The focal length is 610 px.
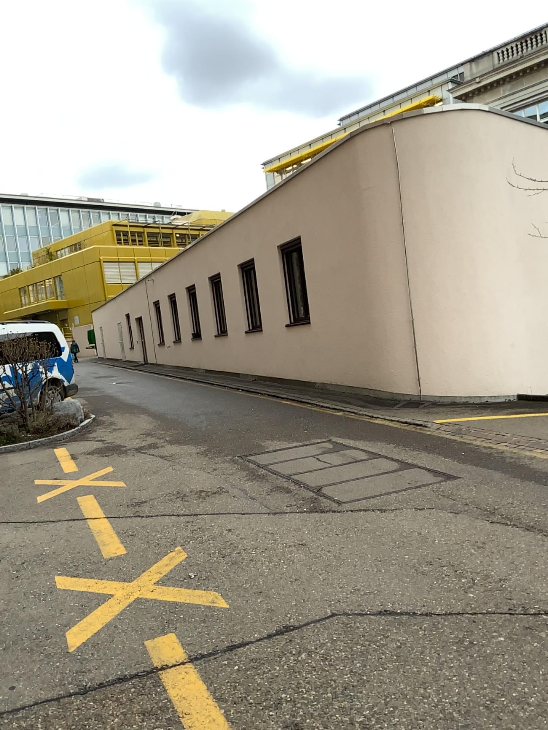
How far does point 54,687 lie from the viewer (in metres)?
2.51

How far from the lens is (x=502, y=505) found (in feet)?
14.1

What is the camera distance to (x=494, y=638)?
8.59 feet

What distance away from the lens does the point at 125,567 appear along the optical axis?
3756mm

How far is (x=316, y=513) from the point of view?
448cm

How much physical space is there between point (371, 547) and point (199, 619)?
4.01ft

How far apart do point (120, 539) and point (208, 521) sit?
2.09ft

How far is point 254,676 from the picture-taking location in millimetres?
2477

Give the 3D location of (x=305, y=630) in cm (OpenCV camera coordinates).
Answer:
(15, 126, 280)

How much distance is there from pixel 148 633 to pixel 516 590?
6.00 ft

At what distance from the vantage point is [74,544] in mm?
4164

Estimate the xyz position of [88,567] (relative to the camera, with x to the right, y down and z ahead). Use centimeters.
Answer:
(-115, 132, 380)

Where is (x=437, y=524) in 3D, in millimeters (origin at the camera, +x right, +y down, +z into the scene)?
(1088, 1114, 4023)

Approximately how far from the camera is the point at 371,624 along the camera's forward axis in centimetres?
281

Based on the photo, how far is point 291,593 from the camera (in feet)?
10.5
